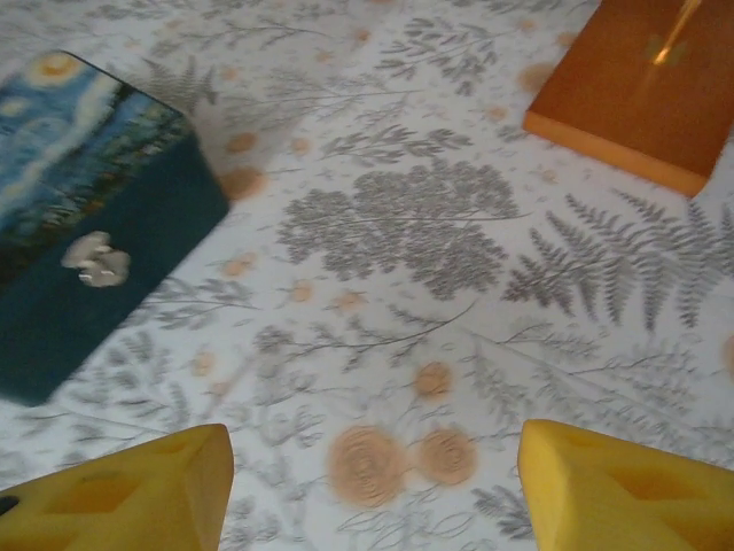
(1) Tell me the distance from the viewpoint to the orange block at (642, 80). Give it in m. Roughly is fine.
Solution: The depth is 0.31 metres.
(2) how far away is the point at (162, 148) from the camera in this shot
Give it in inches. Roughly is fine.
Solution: About 9 inches.
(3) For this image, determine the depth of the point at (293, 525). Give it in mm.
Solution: I'd say 213 millimetres.
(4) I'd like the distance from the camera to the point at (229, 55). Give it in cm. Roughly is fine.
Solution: Close to 38 centimetres.
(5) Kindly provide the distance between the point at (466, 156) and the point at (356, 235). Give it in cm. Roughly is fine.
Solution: Straight line: 10 centimetres.
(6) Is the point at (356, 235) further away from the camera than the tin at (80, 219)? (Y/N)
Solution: Y
